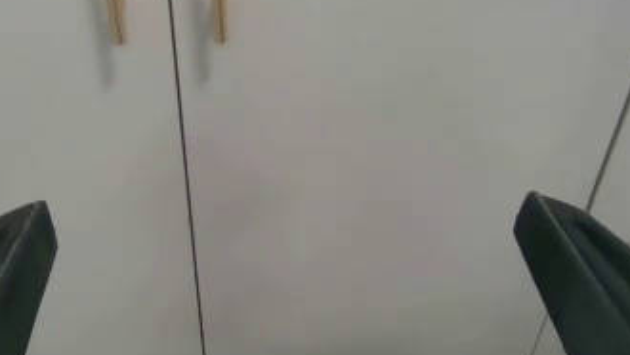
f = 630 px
depth check: the point at (35, 126) vs the point at (621, 222), which is farther
Format: JSON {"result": "point at (621, 222)"}
Estimate depth: the point at (4, 178). Give it in cm. Round it. Format: JSON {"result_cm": 58}
what is distance of the point at (609, 111) to the camera
Give it in cm. Round it. Format: JSON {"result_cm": 62}
what is distance of the cabinet doors seen at (193, 123) to the camera
Give it in cm. Round it. Format: JSON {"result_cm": 58}
